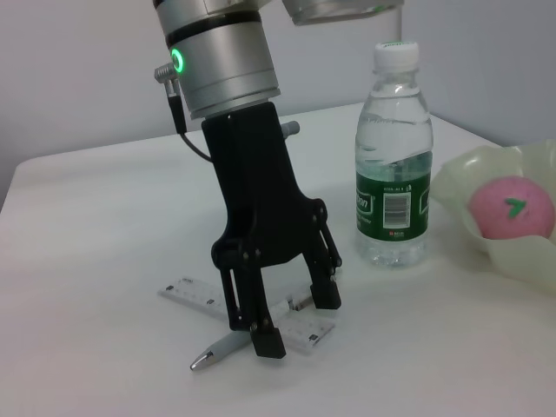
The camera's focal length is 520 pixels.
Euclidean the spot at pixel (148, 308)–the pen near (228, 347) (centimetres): 9.0
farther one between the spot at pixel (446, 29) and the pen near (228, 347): spot at pixel (446, 29)
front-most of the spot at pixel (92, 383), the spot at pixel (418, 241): spot at pixel (92, 383)
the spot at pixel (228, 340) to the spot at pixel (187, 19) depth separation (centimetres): 7.7
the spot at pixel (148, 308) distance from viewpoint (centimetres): 41.4
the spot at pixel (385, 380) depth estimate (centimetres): 33.1
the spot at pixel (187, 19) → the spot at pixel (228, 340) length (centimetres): 20.7
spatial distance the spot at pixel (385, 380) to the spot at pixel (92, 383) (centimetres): 18.9
